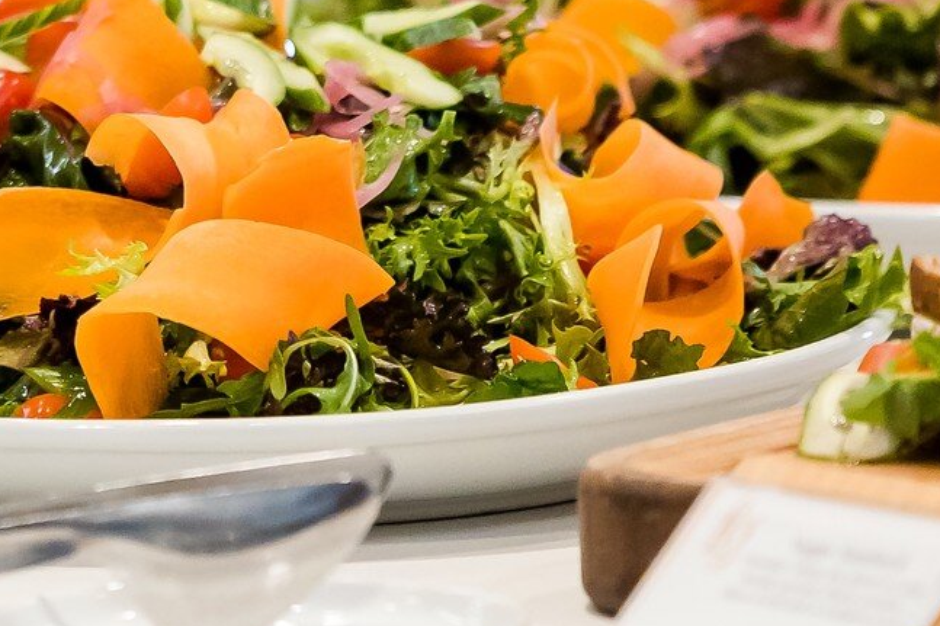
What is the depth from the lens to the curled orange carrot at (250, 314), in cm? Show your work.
Edges: (102, 415), (364, 253)
Physical size across the view: about 7.7 cm
Size in pixels = sqrt((364 - 102)^2 + (415 - 253)^2) = 308 px
Focal length: about 7630 px
Depth = focal length * physical size / size in pixels = 7630 * 7.7 / 308 = 190.8 cm
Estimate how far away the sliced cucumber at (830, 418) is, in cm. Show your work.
Edges: (797, 442), (898, 443)
Physical size across the view: about 2.4 cm
Size in pixels = sqrt((898 - 797)^2 + (443 - 442)^2) = 101 px
Depth = focal length * physical size / size in pixels = 7630 * 2.4 / 101 = 181.3 cm
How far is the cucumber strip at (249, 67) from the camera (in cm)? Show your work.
Edges: (208, 33), (286, 92)
Physical size across the view: about 2.6 cm
Size in pixels = sqrt((286 - 208)^2 + (92 - 33)^2) = 98 px
Depth = focal length * physical size / size in pixels = 7630 * 2.6 / 98 = 202.4 cm
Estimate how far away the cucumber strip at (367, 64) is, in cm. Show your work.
Edges: (294, 29), (460, 99)
Physical size across the view: about 4.8 cm
Size in pixels = sqrt((460 - 294)^2 + (99 - 29)^2) = 180 px
Depth = focal length * physical size / size in pixels = 7630 * 4.8 / 180 = 203.5 cm
